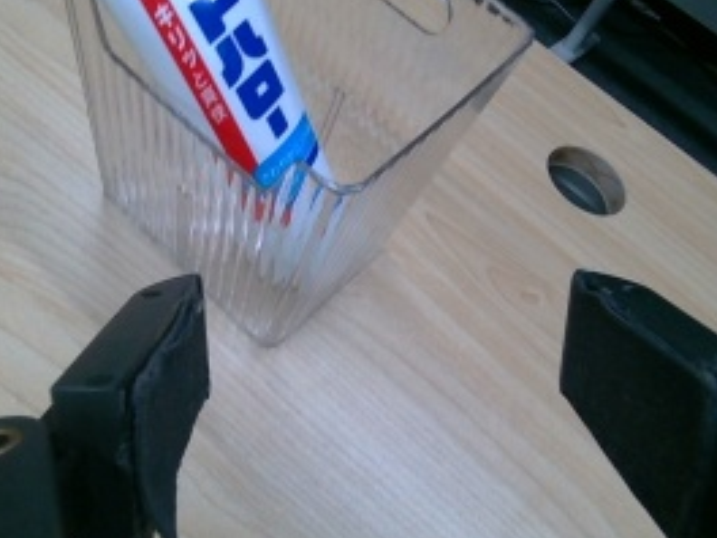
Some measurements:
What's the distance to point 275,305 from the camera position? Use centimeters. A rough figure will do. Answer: Point 275,305 appears at a camera distance of 20 cm.
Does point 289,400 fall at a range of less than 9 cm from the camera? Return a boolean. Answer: false
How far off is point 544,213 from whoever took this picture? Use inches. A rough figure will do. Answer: In this image, the depth of point 544,213 is roughly 12 in.
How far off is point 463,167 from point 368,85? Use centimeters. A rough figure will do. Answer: distance from point 368,85 to point 463,167 is roughly 9 cm
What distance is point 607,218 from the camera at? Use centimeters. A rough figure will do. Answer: From the lens, point 607,218 is about 33 cm away.
